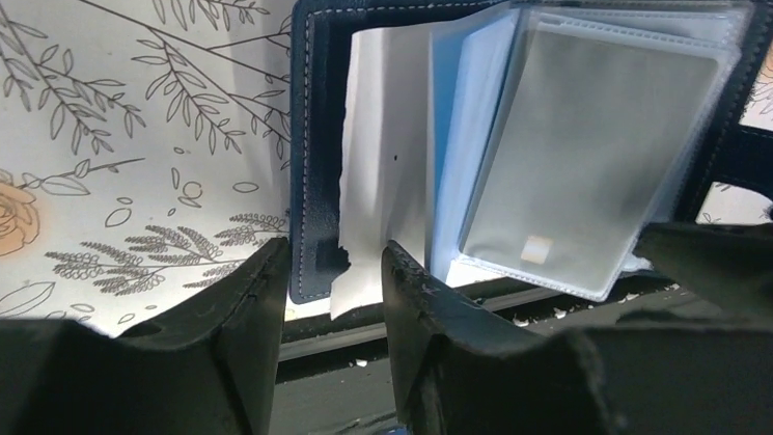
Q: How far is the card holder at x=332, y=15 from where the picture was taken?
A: 12 centimeters
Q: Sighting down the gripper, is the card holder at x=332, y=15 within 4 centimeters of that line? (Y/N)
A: N
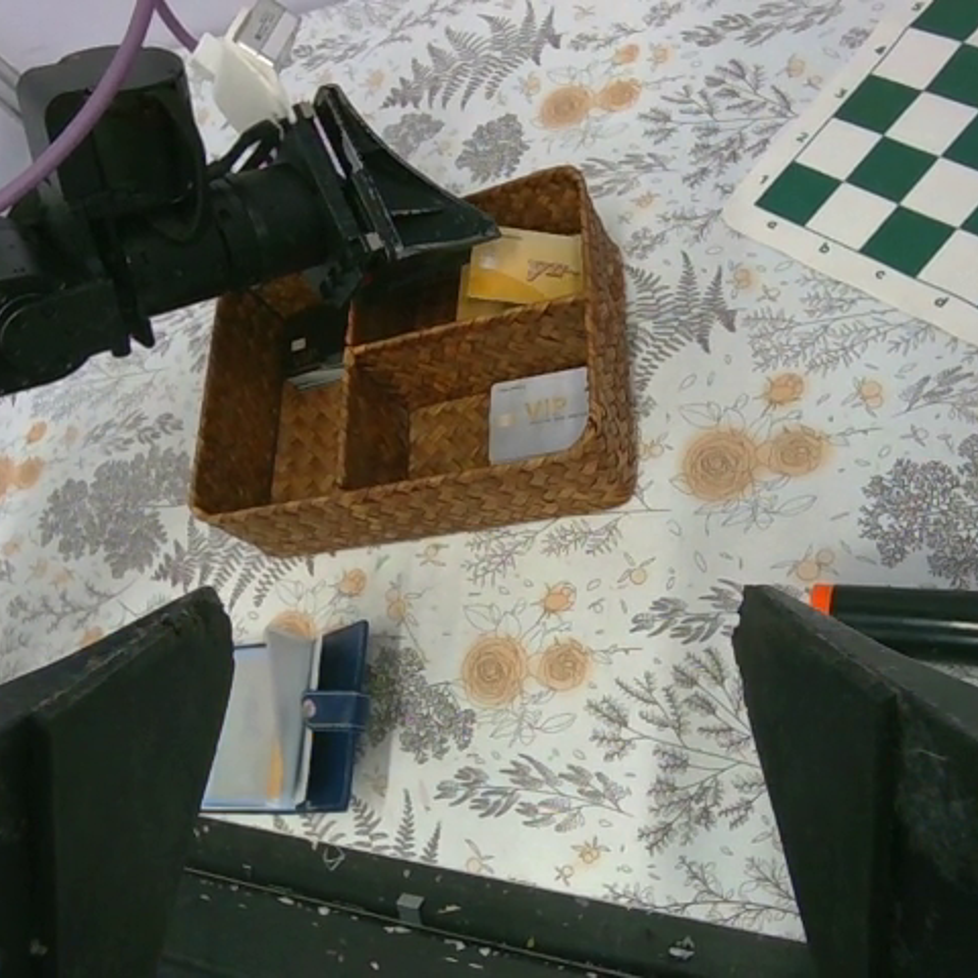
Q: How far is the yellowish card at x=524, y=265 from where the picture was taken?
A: 54 centimeters
